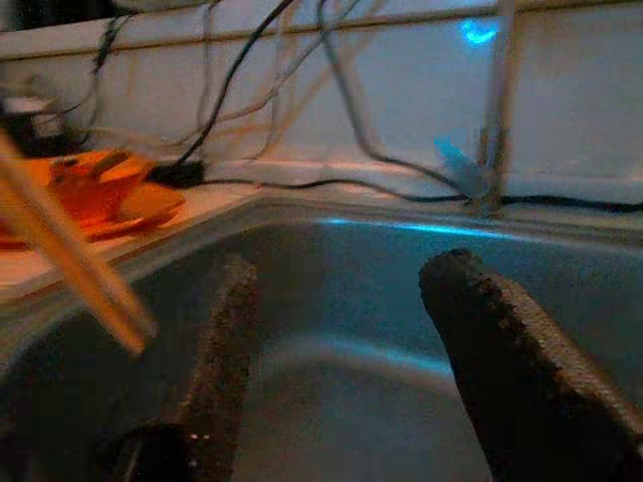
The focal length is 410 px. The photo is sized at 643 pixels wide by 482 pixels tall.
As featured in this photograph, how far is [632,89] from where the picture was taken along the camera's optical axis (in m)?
0.364

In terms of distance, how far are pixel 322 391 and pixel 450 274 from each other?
34.9cm

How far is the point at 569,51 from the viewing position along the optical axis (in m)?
0.371

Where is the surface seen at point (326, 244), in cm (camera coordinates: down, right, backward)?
(0.8, 0.4, -43.0)

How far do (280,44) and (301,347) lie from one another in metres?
0.356

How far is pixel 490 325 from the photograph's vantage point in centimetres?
7.3

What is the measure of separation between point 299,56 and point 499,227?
11.93 inches

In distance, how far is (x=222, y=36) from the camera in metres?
0.503

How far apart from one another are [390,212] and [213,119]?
243 millimetres

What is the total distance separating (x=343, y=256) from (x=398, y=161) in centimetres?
13.2

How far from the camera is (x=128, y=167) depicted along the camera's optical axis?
392mm

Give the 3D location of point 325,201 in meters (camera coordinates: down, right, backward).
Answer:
(-0.041, 0.004, -0.468)

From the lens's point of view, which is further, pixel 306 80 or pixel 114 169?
pixel 306 80

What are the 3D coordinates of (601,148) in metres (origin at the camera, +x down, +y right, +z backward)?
(-0.086, 0.271, -0.391)

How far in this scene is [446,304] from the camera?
9.1cm

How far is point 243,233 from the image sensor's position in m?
0.406

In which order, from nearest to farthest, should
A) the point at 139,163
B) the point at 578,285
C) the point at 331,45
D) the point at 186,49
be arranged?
the point at 578,285 → the point at 139,163 → the point at 331,45 → the point at 186,49

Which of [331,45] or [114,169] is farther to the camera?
[331,45]

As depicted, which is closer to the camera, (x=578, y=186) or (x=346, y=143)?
(x=578, y=186)

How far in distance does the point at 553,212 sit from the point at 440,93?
167mm

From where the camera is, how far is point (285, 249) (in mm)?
428

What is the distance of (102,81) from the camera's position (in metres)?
0.626

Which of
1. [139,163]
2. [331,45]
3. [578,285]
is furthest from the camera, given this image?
[331,45]
